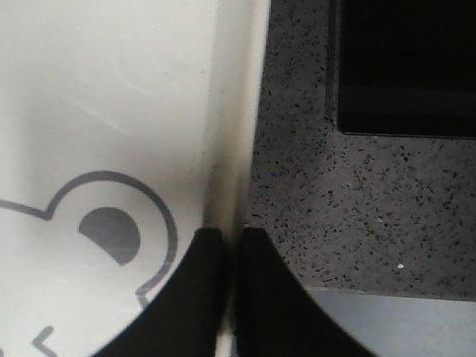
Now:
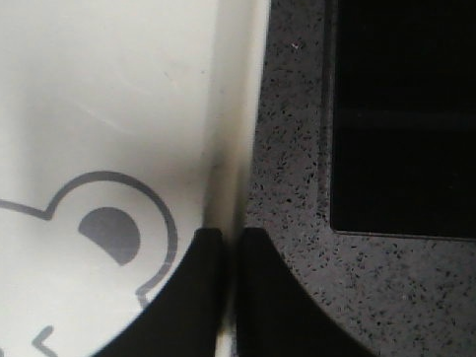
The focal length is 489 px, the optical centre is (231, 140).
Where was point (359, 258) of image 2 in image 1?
[366, 161]
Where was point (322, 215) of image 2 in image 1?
[330, 119]
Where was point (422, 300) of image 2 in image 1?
[429, 201]
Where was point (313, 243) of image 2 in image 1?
[321, 147]
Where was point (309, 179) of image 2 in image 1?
[317, 86]
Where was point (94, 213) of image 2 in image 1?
moved
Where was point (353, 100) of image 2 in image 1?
[361, 5]
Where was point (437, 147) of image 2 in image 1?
[444, 49]
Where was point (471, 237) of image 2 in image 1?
out of view
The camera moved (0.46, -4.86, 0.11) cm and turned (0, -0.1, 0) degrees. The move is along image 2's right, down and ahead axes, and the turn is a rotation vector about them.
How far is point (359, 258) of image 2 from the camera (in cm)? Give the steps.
Same point in image 1: (366, 161)
Lens distortion: small
With the camera's turn undone = (366, 161) rotated by (0, 0.1, 0) degrees = (367, 161)
Disparity in y = 161 − 258 = -97 px
Pixels from centre = 161 − 140 = 21 px
Depth = (focal length × move down − pixels from centre × move ahead) ÷ disparity = (489 × (-4.86) − 21 × 0.11) ÷ (-97) = (-2376.54 − 2.31) ÷ (-97) = -2378.85 ÷ (-97) = 24.5 cm
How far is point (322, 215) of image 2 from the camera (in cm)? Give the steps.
Same point in image 1: (330, 119)
Lens distortion: small
With the camera's turn undone = (330, 119) rotated by (0, 0.1, 0) degrees = (331, 119)
Disparity in y = 119 − 215 = -96 px
Pixels from centre = 119 − 140 = -21 px
Depth = (focal length × move down − pixels from centre × move ahead) ÷ disparity = (489 × (-4.86) − (-21) × 0.11) ÷ (-96) = (-2376.54 − (-2.31)) ÷ (-96) = -2374.23 ÷ (-96) = 24.7 cm
